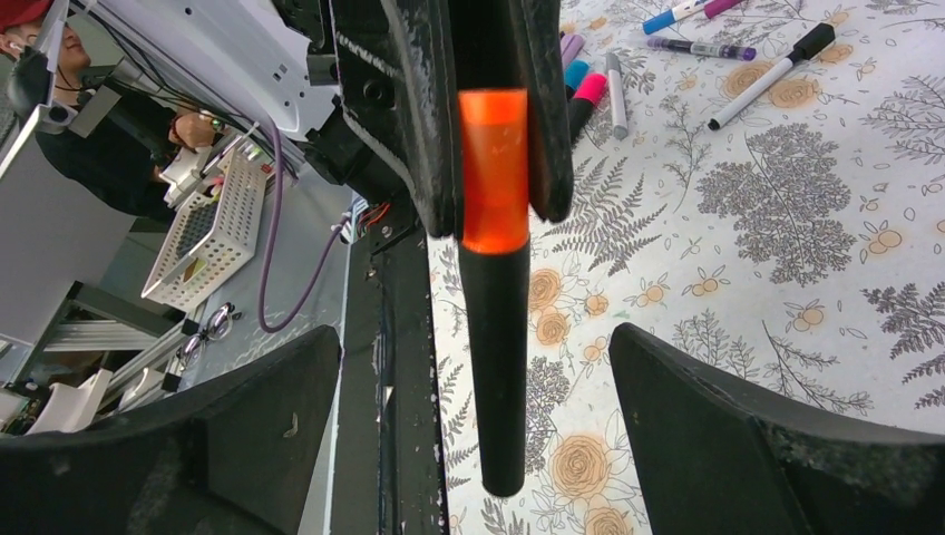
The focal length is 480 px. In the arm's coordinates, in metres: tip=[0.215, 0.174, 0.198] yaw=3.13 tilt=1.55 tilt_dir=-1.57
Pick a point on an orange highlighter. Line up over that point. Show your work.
Orange highlighter: pixel (494, 108)
Where the gripper would land: (677, 478)
Error right in the image ≈ 0.048 m (measured parallel to the ground, though from here the point appears left of the landing spot)
Error up in the image ≈ 0.005 m
Image right, in the arm's axes = (cos(yaw), sin(yaw)) = (cos(3.13), sin(3.13)) = (-1.000, 0.012)
Image up, in the arm's axes = (-sin(yaw), cos(yaw)) = (-0.012, -1.000)
Move = error right × image right + error up × image up = 0.048 × (-1.000, 0.012) + 0.005 × (-0.012, -1.000) = (-0.048, -0.004) m
Goal = tip + move = (0.215, 0.174) + (-0.048, -0.004) = (0.167, 0.170) m
Length of the move = √((-0.048)² + (-0.004)²) = 0.048 m
Lined up to begin with (within 0.02 m)? 0.048 ≥ 0.02, so no
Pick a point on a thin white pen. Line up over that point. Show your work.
Thin white pen: pixel (615, 77)
Where the gripper would land: (677, 478)
Error right in the image ≈ 0.039 m (measured parallel to the ground, though from here the point appears left of the landing spot)
Error up in the image ≈ 0.369 m
Image right, in the arm's axes = (cos(yaw), sin(yaw)) = (cos(3.13), sin(3.13)) = (-1.000, 0.012)
Image up, in the arm's axes = (-sin(yaw), cos(yaw)) = (-0.012, -1.000)
Move = error right × image right + error up × image up = 0.039 × (-1.000, 0.012) + 0.369 × (-0.012, -1.000) = (-0.043, -0.369) m
Goal = tip + move = (0.215, 0.174) + (-0.043, -0.369) = (0.172, -0.195) m
Length of the move = √((-0.043)² + (-0.369)²) = 0.371 m
Lined up to begin with (within 0.02 m)? 0.371 ≥ 0.02, so no
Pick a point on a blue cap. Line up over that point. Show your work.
Blue cap: pixel (578, 67)
Where the gripper would land: (677, 478)
Error right in the image ≈ 0.007 m (measured parallel to the ground, though from here the point appears left of the landing spot)
Error up in the image ≈ 0.413 m
Image right, in the arm's axes = (cos(yaw), sin(yaw)) = (cos(3.13), sin(3.13)) = (-1.000, 0.012)
Image up, in the arm's axes = (-sin(yaw), cos(yaw)) = (-0.012, -1.000)
Move = error right × image right + error up × image up = 0.007 × (-1.000, 0.012) + 0.413 × (-0.012, -1.000) = (-0.012, -0.413) m
Goal = tip + move = (0.215, 0.174) + (-0.012, -0.413) = (0.203, -0.239) m
Length of the move = √((-0.012)² + (-0.413)²) = 0.413 m
Lined up to begin with (within 0.02 m)? 0.413 ≥ 0.02, so no
